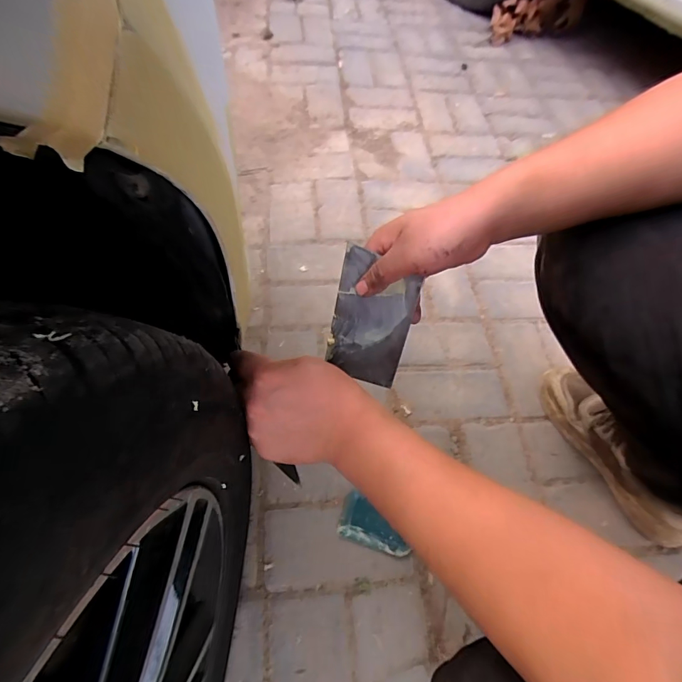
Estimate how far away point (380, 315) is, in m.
0.399
